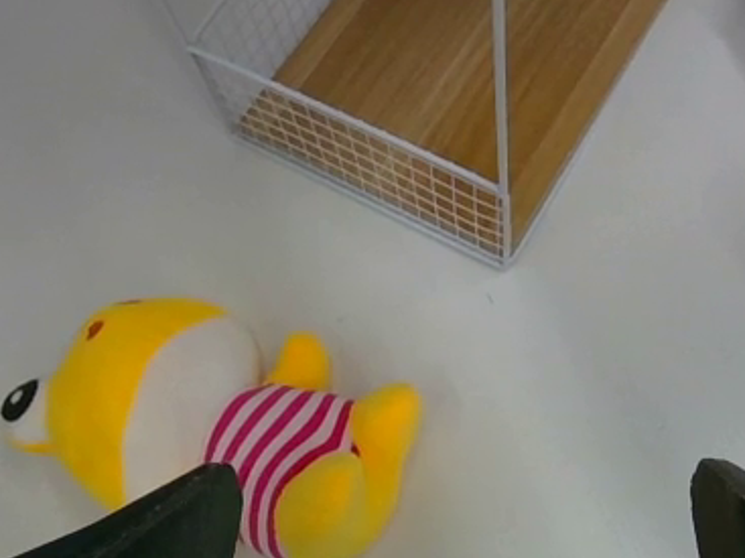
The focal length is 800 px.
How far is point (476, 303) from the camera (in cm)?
45.1
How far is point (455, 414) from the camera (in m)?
0.431
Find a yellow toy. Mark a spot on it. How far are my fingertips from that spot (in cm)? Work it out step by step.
Where the fingertips would meet: pixel (461, 482), depth ~ 14.9 cm
Yellow toy: pixel (155, 394), depth ~ 35.8 cm
Ahead = object depth - fingertip depth = 35.8 - 14.9 = 20.9 cm
Right of the fingertips ~ -13.7 cm
Down from the fingertips ~ -1.3 cm
Total distance = sqrt(ahead**2 + right**2 + down**2) = sqrt(20.9**2 + (-13.7)**2 + (-1.3)**2) = 25.0 cm
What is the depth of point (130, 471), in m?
0.353
